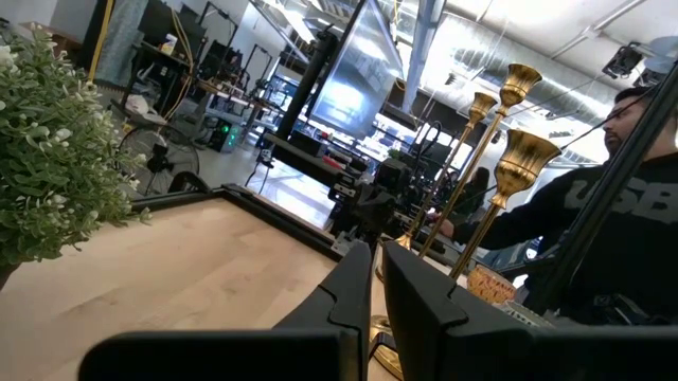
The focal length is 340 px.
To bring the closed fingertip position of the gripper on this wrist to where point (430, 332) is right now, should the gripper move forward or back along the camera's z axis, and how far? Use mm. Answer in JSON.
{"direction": "back", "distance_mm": 44}

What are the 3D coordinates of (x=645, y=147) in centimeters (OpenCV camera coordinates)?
(55.8, -8.5, 62.2)

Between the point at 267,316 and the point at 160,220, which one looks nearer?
the point at 267,316

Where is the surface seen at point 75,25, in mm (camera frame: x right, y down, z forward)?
(-2273, -1436, 2899)

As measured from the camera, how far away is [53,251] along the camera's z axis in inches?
8.15

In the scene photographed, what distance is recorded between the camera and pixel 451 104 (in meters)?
4.754

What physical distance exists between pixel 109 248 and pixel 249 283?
187 millimetres

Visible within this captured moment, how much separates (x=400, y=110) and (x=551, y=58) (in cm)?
186.6

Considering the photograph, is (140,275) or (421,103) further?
(421,103)

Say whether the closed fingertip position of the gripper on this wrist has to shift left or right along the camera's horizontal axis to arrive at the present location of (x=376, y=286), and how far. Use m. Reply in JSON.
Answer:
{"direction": "right", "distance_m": 0.065}

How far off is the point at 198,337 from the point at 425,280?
53mm

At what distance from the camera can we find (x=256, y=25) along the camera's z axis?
4.164 metres

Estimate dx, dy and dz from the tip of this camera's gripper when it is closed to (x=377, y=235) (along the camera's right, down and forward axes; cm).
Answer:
(7.2, 7.7, 67.7)

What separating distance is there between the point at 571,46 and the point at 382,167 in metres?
4.013

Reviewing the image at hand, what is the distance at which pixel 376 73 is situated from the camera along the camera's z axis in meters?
1.395

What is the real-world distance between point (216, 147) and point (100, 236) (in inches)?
148.15

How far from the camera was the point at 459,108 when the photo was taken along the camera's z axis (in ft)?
15.460

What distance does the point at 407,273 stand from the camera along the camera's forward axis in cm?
8.2

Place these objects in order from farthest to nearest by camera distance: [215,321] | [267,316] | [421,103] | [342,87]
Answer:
[421,103]
[342,87]
[267,316]
[215,321]

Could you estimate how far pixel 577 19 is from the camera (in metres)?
3.198

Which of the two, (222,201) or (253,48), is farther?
(253,48)

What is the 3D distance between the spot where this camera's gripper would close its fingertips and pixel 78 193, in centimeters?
21.0

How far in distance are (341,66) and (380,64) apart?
38.0 cm

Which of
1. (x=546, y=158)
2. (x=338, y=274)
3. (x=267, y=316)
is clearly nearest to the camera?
(x=338, y=274)

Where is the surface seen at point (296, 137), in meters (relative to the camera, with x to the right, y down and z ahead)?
(-0.159, -0.198, 1.199)

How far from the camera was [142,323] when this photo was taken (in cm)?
34.3

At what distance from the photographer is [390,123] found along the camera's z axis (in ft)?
15.572
